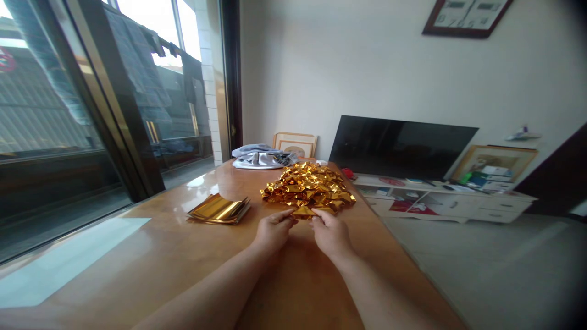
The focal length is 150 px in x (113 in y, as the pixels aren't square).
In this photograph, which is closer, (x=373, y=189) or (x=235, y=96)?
(x=235, y=96)

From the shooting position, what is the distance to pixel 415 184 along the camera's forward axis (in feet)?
4.958

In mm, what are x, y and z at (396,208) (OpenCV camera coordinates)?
(1132, 577, 1630)

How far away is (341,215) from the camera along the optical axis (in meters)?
0.532

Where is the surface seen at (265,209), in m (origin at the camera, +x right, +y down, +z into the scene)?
(-0.104, 0.186, 0.516)

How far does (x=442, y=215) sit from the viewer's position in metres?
1.638

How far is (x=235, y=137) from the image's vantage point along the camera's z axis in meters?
1.442

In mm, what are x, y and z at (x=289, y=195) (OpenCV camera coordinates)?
(-19, 127, 533)

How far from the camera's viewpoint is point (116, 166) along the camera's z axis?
69.6 centimetres

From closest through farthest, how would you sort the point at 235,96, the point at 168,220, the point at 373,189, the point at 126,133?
the point at 168,220 → the point at 126,133 → the point at 235,96 → the point at 373,189

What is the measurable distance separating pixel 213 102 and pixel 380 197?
202.8 centimetres

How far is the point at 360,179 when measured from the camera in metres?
1.516

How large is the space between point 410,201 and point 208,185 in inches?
119.51

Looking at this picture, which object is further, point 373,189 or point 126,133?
point 373,189

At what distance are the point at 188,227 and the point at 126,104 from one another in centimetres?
66.3

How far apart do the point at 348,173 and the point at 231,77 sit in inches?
58.91

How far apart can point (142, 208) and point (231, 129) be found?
43.46 inches

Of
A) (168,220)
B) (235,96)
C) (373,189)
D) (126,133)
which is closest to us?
(168,220)

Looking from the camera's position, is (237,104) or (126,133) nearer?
(126,133)

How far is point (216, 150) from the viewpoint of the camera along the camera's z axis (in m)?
1.558

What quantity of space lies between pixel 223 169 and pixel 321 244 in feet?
5.362

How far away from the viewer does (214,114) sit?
1352mm

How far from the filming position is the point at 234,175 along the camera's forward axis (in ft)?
5.198
